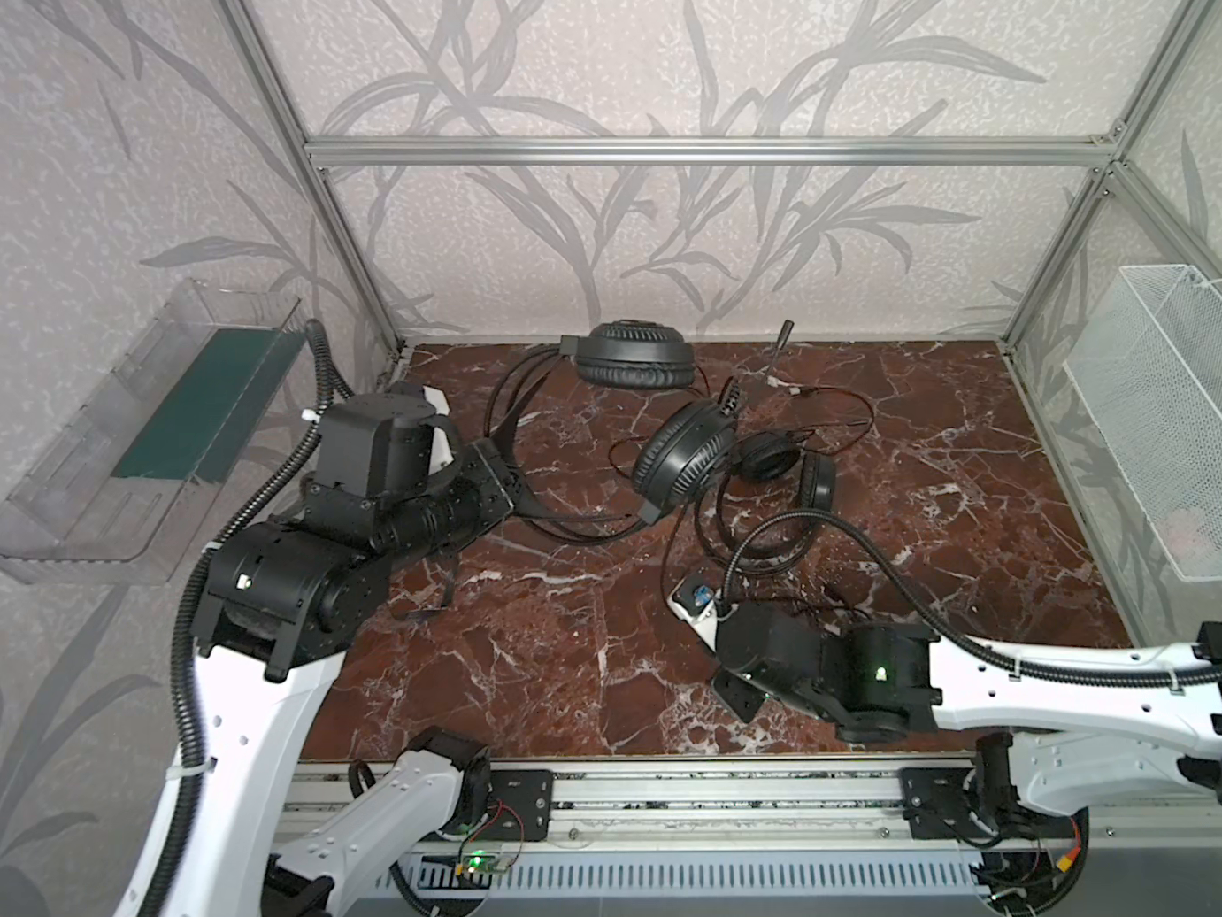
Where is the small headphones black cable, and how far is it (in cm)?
(795, 390), 115.7 cm
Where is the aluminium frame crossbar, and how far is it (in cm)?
(319, 151), 95.7 cm
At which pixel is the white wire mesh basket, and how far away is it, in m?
(1218, 489), 0.790 m
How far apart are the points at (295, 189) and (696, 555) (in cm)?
80.7
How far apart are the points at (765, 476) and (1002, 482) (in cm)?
38.3
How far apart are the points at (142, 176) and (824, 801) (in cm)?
103.3
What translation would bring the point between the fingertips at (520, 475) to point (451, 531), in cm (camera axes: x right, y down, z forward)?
-2.1, 2.7, -13.2
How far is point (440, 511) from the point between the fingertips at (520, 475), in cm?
14.5
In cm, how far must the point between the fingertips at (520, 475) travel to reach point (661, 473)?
18.1
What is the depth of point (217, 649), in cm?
36.3
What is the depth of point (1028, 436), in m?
1.105
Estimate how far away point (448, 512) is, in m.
0.493
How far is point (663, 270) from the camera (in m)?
1.163
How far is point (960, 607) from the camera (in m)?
0.913
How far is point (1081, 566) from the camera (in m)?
0.950
